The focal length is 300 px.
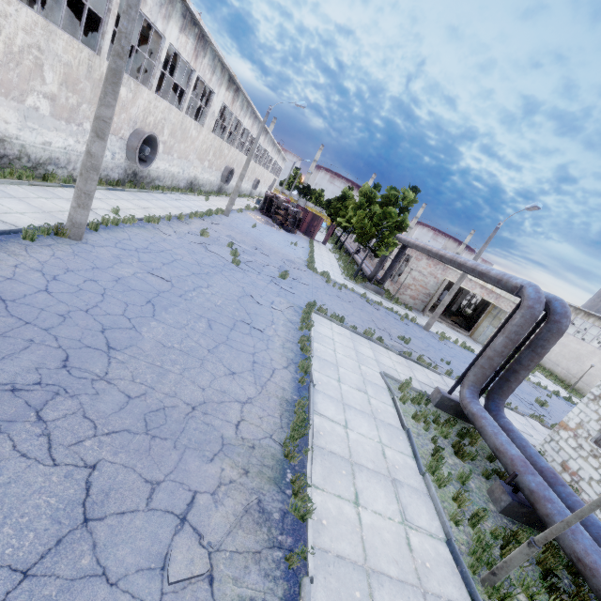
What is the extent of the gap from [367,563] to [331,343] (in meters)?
7.50

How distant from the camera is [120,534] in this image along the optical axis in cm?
354

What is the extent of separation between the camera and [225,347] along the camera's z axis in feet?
26.3

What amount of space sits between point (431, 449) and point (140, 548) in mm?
7519

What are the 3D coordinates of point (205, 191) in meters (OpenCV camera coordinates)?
(-9.88, -11.34, 31.16)

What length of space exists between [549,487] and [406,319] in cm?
1588

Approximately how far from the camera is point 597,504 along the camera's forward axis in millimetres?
4273

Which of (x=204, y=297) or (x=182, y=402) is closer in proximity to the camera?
(x=182, y=402)

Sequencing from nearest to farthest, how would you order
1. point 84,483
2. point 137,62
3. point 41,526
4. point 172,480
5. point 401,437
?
point 41,526 < point 84,483 < point 172,480 < point 401,437 < point 137,62

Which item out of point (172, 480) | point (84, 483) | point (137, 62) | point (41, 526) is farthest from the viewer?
point (137, 62)

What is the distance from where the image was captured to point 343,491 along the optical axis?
5656 mm

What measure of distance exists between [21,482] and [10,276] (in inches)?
196

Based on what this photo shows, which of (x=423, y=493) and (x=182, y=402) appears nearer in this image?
(x=182, y=402)

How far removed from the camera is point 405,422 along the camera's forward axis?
28.8ft

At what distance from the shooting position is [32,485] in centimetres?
356

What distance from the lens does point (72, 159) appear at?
13.5m

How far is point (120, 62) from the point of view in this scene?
779 centimetres

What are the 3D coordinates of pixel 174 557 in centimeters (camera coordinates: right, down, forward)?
(-149, 303, 355)

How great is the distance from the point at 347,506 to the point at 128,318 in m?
6.18

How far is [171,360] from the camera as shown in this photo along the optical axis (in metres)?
6.59

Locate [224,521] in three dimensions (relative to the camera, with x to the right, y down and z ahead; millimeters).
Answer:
(-1049, 3067, 4168)

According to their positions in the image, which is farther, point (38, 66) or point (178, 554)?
point (38, 66)

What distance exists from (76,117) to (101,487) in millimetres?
15147
